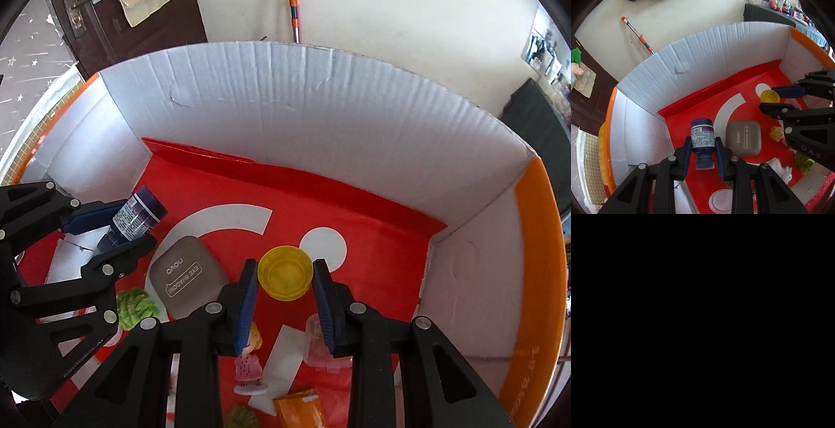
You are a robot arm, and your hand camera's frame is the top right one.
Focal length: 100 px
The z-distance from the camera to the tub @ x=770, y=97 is 13 cm.
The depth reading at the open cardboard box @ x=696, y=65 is 12 cm.
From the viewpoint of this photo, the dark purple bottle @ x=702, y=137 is 11 cm away.
